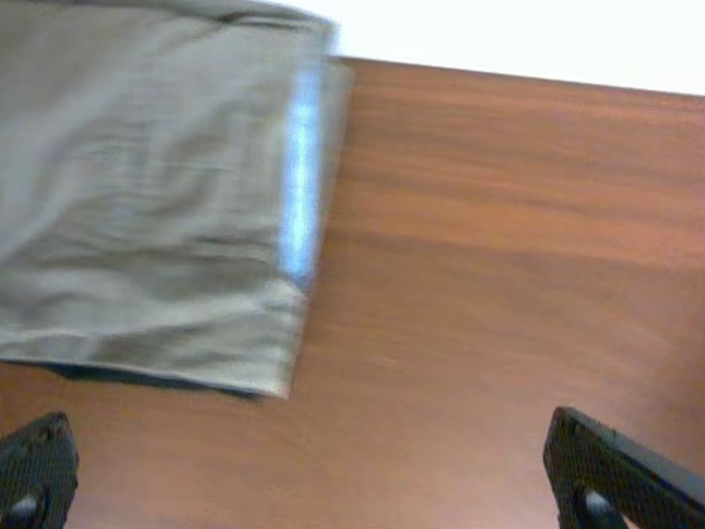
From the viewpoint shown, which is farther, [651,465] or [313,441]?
[313,441]

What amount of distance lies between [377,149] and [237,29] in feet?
0.465

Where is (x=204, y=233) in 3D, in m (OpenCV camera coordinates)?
(-0.103, -0.022, 0.331)

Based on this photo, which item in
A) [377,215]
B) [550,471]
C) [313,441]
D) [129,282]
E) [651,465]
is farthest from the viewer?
[377,215]

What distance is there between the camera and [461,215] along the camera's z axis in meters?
0.402

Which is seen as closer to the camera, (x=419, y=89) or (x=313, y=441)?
(x=313, y=441)

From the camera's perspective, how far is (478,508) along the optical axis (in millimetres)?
367

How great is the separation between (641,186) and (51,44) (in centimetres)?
46.7

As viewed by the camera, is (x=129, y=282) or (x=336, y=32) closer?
(x=129, y=282)

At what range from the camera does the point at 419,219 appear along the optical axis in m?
0.399

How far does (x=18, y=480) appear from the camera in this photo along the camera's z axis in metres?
0.073

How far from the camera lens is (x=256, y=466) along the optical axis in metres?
0.361

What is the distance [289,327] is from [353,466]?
0.122 metres

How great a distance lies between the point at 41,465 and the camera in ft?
0.261

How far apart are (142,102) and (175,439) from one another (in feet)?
0.826

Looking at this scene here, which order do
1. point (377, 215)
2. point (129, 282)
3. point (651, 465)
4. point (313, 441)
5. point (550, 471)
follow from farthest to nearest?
point (377, 215) > point (313, 441) > point (129, 282) > point (550, 471) > point (651, 465)

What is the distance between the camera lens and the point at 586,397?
15.17 inches

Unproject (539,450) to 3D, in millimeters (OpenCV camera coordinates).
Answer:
(140, 140, 377)

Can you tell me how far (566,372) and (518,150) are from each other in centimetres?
18.1

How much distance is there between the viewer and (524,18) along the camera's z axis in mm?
351

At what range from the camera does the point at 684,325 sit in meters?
0.399

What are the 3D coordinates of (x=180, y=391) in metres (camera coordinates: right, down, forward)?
(-0.133, 0.098, 0.365)

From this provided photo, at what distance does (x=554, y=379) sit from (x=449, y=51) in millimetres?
272
